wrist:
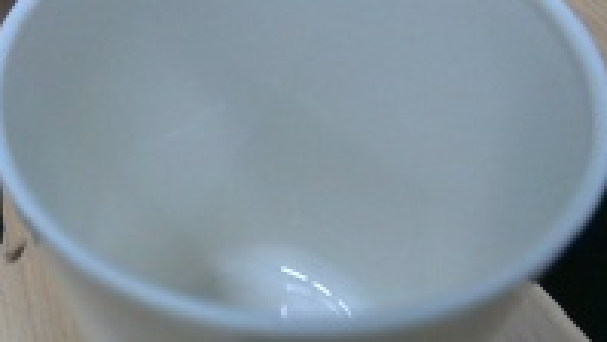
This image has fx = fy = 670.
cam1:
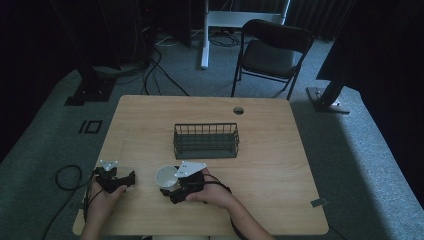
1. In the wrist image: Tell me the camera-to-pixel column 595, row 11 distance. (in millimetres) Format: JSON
{"answer_mm": 253}
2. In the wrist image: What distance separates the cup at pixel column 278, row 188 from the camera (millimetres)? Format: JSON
{"answer_mm": 136}
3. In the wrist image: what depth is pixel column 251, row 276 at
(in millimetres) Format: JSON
{"answer_mm": 153}
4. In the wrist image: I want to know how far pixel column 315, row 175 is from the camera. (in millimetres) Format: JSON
{"answer_mm": 132}
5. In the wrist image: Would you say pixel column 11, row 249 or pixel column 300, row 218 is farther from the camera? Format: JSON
{"answer": "pixel column 11, row 249"}
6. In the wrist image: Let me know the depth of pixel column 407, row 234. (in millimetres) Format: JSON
{"answer_mm": 125}
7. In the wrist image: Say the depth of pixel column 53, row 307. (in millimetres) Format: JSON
{"answer_mm": 165}
